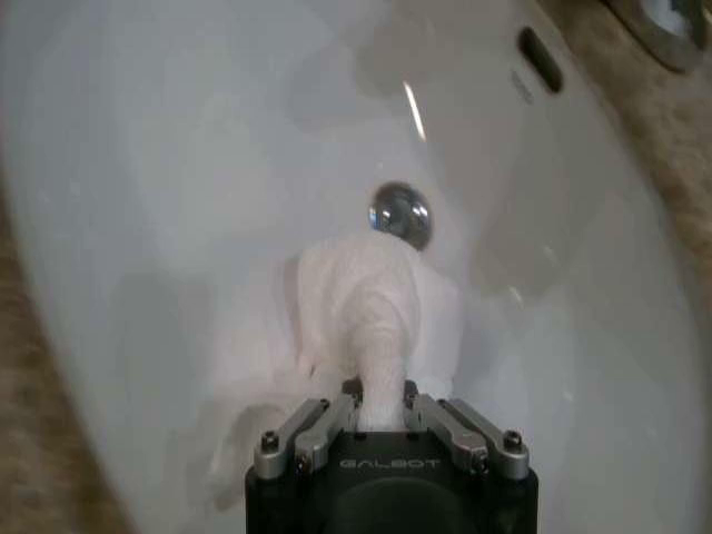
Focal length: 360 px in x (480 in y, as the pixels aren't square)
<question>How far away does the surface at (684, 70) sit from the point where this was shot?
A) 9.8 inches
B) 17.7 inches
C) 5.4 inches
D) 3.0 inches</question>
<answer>A) 9.8 inches</answer>
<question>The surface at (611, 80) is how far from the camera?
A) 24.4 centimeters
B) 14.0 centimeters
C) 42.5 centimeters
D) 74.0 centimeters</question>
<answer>A) 24.4 centimeters</answer>
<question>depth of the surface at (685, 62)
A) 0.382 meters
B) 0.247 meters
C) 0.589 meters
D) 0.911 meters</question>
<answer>B) 0.247 meters</answer>
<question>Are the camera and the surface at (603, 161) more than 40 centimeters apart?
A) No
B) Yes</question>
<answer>A) No</answer>
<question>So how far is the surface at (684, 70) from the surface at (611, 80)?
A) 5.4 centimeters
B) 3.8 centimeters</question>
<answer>A) 5.4 centimeters</answer>
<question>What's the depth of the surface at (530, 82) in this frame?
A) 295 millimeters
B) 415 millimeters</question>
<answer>A) 295 millimeters</answer>
